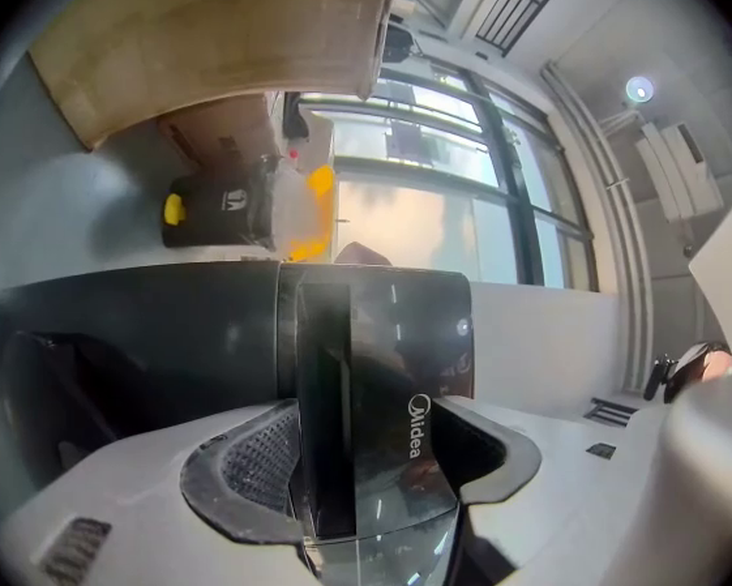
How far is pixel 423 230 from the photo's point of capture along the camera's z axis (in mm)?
1499

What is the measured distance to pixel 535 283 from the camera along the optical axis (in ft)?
5.134

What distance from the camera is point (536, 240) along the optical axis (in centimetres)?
163.0

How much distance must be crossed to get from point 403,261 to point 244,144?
46.50 inches

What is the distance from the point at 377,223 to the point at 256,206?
0.982 metres

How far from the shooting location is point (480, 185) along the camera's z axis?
5.243ft

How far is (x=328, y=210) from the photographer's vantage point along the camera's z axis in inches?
28.45

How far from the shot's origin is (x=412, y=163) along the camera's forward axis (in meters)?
1.524

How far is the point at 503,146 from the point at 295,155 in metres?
2.427

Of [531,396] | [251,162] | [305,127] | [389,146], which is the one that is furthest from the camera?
[389,146]

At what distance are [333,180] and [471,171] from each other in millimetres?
1672

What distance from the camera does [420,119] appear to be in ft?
5.268

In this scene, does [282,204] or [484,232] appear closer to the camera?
[282,204]

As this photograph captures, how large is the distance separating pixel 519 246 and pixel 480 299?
1085 mm

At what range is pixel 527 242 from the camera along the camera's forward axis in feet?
5.292

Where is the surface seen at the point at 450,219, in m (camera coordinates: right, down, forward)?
(0.719, -0.622, 1.563)

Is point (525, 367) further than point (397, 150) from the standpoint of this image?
No

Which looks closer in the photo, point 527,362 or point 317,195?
point 317,195

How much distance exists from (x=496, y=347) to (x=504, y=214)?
1.395 meters

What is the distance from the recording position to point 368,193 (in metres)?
1.448

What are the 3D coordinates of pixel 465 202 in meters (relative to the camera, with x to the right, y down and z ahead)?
(0.901, -0.821, 1.617)

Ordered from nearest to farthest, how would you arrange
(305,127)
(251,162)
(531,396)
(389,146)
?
(251,162) → (305,127) → (531,396) → (389,146)

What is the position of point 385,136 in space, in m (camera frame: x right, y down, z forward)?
(0.182, -1.416, 1.525)
